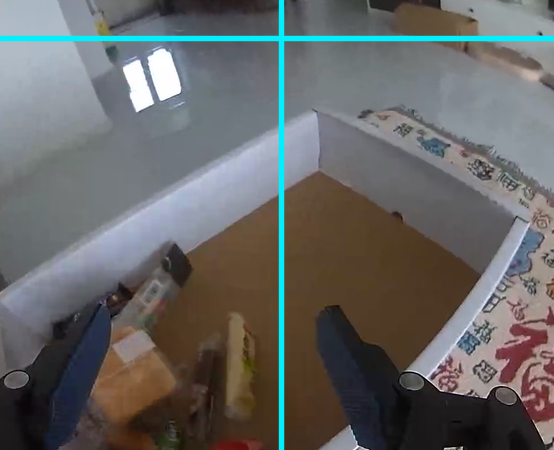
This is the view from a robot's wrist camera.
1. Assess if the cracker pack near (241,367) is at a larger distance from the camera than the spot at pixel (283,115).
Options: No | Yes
No
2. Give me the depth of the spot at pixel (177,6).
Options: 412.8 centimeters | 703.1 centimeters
412.8 centimeters
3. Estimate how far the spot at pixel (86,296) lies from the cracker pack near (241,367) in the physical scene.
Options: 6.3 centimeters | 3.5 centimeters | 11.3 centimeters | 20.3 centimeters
20.3 centimeters
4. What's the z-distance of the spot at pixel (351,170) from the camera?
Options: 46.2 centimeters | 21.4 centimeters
46.2 centimeters
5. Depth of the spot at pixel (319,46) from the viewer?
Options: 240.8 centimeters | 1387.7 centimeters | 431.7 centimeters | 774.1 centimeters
240.8 centimeters
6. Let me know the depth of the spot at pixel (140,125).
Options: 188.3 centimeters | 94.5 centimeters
188.3 centimeters
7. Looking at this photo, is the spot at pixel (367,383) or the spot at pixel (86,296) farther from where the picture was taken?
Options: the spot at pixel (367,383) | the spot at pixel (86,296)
the spot at pixel (86,296)
